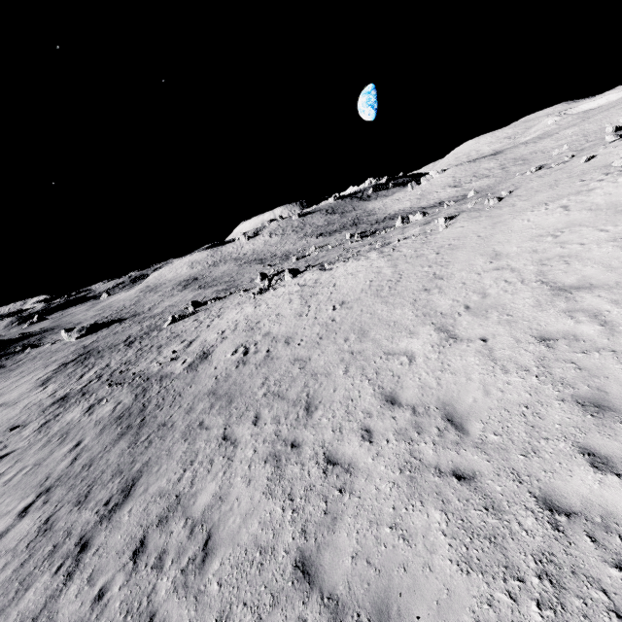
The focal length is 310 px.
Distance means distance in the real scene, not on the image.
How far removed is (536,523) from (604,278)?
22.7ft

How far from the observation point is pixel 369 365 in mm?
9992

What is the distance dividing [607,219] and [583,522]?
33.7ft

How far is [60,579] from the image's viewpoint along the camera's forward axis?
7.19 m

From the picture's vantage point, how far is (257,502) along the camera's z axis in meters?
6.99

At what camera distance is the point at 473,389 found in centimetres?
718

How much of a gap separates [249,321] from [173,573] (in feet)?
54.5

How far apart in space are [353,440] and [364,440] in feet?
1.01

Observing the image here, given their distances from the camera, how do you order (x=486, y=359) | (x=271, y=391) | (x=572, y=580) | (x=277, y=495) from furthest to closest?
(x=271, y=391) → (x=486, y=359) → (x=277, y=495) → (x=572, y=580)

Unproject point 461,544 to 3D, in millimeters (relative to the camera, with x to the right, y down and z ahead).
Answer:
(2250, 3502, 4660)

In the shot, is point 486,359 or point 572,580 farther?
point 486,359

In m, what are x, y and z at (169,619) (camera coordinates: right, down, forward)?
(-2.48, 5.42, 5.46)

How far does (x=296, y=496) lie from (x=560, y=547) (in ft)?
14.8

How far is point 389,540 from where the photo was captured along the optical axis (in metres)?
5.14

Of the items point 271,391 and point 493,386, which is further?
point 271,391

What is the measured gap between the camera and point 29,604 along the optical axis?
6867mm

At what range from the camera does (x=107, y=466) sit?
11.1 meters

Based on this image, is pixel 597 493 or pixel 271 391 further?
pixel 271 391

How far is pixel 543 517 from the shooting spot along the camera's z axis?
452 cm

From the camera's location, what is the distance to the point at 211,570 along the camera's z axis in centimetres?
596

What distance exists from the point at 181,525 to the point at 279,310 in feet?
48.3

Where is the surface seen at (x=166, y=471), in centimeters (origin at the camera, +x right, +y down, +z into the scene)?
(-439, 489, 946)

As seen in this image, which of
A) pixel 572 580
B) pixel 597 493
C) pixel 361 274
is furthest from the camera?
pixel 361 274
